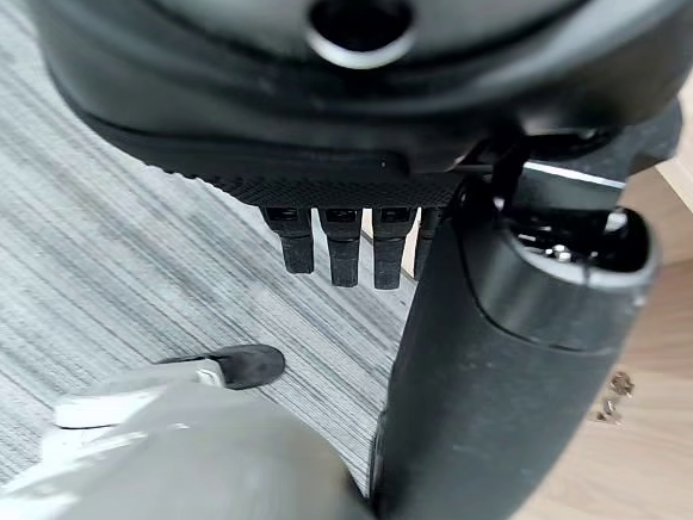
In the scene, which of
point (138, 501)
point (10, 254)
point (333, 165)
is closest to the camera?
point (333, 165)

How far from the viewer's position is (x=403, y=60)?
4.7 centimetres

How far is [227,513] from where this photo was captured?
9.0cm

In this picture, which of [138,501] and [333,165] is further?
[138,501]

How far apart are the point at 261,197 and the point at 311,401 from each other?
0.543m

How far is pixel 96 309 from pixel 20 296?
9.2 centimetres

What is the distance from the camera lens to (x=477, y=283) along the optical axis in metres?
0.059

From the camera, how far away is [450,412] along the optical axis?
0.226 ft

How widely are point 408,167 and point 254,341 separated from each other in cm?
55.0

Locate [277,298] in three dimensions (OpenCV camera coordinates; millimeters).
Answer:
(-111, 63, 589)

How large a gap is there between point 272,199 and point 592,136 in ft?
0.222

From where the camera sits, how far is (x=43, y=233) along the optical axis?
1.754 feet

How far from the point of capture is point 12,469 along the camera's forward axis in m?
0.491

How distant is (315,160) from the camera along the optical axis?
0.204ft

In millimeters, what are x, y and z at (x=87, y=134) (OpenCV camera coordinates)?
(-375, -182, 562)

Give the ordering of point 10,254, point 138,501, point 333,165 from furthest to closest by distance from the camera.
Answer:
point 10,254 > point 138,501 > point 333,165

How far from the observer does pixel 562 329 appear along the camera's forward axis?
5.6cm

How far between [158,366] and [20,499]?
0.454m

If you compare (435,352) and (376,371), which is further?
(376,371)

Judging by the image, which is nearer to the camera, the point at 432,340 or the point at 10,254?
the point at 432,340

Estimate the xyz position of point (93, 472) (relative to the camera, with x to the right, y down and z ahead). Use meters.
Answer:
(-0.075, 0.063, 0.111)

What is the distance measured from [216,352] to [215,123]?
54.4cm

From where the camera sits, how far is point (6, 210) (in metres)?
0.529
